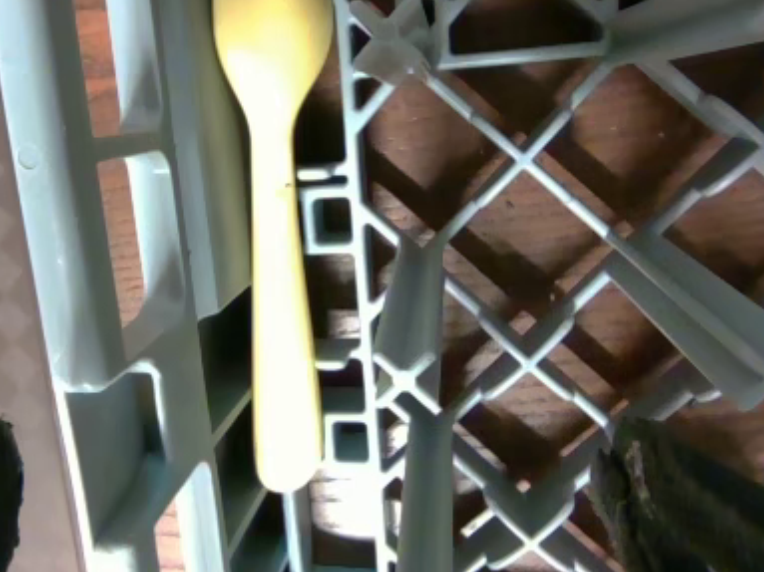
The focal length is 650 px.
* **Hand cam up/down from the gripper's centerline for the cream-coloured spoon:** Up.
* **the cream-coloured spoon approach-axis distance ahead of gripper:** 0.087m.
